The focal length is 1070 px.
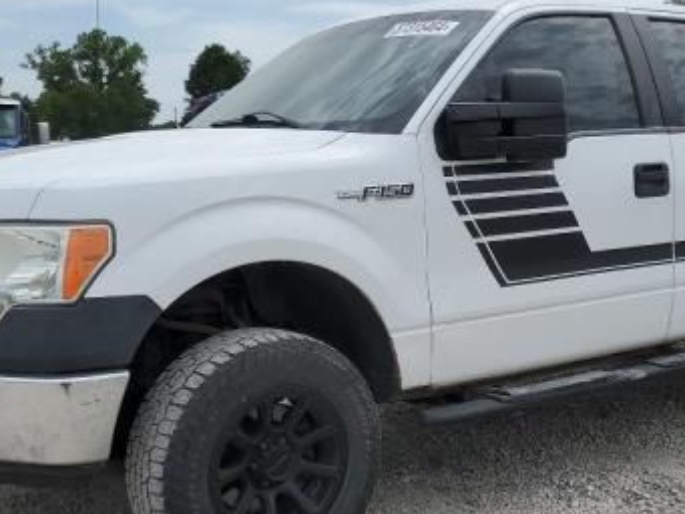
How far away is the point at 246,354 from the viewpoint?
3.16 meters

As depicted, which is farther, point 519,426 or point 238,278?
point 519,426

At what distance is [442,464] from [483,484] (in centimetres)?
30

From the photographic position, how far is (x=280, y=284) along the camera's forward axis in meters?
3.68

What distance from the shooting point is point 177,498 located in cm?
303

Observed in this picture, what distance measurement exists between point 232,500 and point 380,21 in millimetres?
2114

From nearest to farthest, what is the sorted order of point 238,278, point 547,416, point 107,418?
point 107,418
point 238,278
point 547,416

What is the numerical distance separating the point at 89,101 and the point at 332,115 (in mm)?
69113

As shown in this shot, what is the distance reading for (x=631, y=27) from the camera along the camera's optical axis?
4440mm

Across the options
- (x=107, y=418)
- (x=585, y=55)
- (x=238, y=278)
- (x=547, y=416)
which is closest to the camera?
(x=107, y=418)

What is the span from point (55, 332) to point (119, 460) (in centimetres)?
71

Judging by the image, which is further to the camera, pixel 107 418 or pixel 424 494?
pixel 424 494

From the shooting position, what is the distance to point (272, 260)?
326cm

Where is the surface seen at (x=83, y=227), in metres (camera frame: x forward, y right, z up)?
(2.97, -0.71, 0.08)

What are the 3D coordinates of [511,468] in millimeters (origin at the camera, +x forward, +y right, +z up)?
(4411, 703, -883)

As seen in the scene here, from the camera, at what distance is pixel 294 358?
3255 mm

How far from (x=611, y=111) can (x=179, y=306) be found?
6.24ft

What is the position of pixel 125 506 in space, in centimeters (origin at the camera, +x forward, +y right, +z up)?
(409, -83, -96)

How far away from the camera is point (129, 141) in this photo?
3.79m

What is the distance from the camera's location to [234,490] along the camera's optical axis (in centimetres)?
329

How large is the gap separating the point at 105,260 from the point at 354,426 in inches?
37.6

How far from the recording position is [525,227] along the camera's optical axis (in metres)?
3.81
